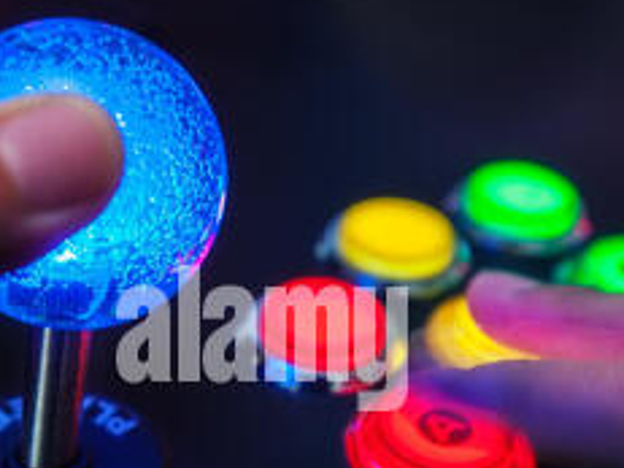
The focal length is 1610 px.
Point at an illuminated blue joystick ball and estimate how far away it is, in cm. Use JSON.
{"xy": [149, 179], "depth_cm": 20.8}
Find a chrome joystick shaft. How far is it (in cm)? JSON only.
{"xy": [55, 401], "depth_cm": 23.7}
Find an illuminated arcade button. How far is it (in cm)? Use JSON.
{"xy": [441, 461], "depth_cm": 25.3}
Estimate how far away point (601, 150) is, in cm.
34.0
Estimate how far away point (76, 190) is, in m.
0.193
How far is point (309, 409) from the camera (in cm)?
26.7
